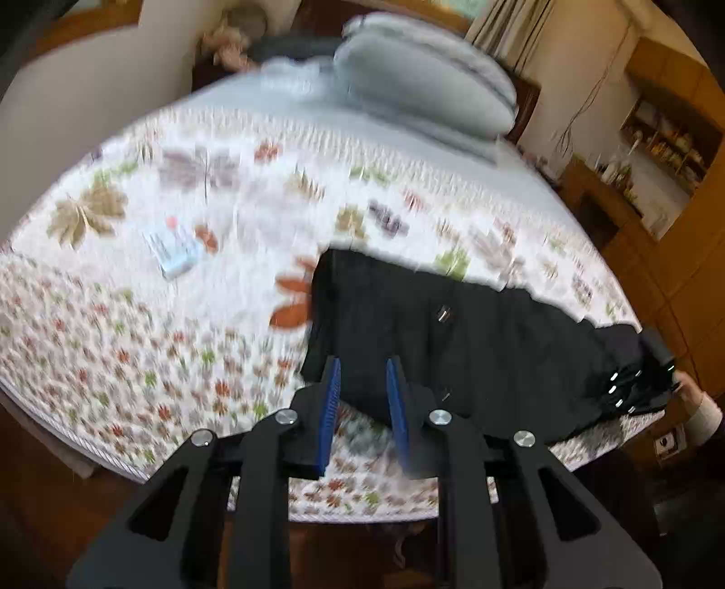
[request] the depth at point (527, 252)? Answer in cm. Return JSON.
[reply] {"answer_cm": 59.1}
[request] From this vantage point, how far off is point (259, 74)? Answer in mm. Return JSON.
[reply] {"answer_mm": 887}
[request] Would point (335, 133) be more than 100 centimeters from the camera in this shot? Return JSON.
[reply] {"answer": false}
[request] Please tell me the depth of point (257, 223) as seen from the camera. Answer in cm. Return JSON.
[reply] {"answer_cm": 32.1}
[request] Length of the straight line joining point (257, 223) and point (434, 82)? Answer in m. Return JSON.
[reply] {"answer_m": 0.873}
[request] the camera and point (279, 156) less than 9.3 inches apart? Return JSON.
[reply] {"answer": false}
